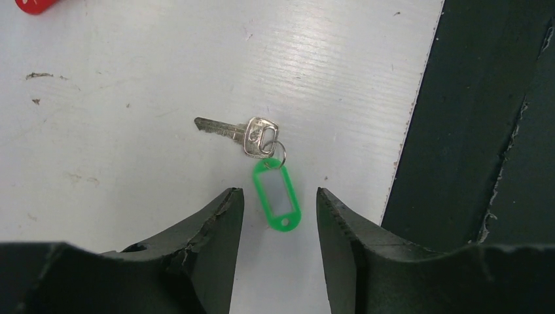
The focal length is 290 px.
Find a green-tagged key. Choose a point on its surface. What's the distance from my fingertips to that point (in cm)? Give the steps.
Where the fingertips would meet: at (278, 194), depth ~ 14.9 cm
Green-tagged key: at (284, 219), depth ~ 18.1 cm
Forward = object depth - fingertip depth = 18.1 - 14.9 = 3.2 cm
Right of the fingertips ~ 0.4 cm
Down from the fingertips ~ 2.0 cm
Distance = sqrt(forward**2 + right**2 + down**2) = sqrt(3.2**2 + 0.4**2 + 2.0**2) = 3.8 cm
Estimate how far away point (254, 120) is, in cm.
17.3
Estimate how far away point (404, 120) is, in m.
0.168
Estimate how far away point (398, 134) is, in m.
0.169
